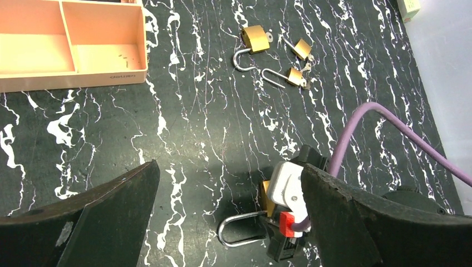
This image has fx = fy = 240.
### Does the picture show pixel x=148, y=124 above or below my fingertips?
above

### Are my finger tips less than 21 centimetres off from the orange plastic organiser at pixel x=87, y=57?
no

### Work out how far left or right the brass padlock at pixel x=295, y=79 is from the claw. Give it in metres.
right 0.125 metres

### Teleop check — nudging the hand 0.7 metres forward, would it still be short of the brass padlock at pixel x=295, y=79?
no

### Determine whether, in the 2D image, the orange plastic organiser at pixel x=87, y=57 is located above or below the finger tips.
above

